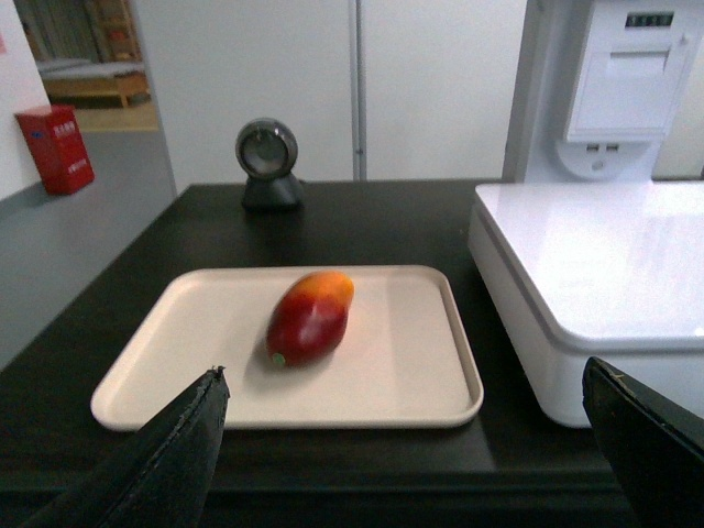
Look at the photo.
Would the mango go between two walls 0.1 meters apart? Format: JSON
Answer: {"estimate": true}
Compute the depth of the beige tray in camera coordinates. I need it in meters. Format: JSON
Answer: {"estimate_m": 0.379}
